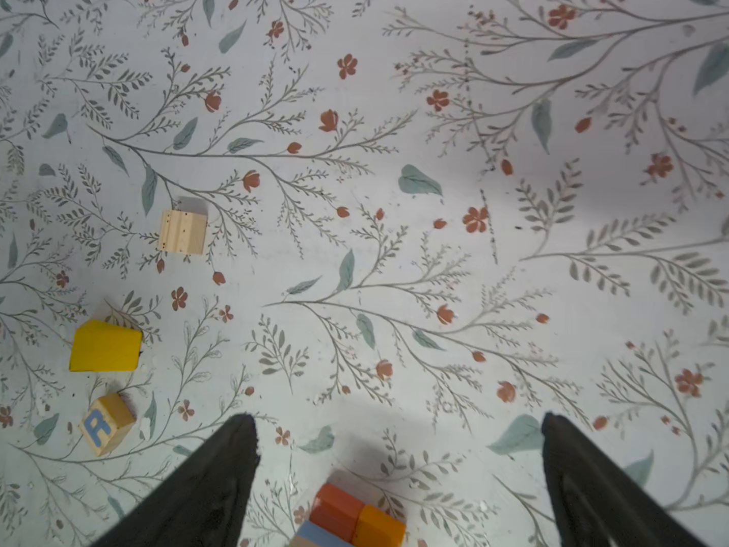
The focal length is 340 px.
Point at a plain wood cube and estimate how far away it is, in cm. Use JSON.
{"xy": [184, 226], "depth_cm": 25.8}
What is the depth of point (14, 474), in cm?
29.7
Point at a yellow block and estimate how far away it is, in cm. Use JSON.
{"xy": [105, 345], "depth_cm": 26.4}
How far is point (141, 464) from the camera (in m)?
0.267
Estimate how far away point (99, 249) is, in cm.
29.5
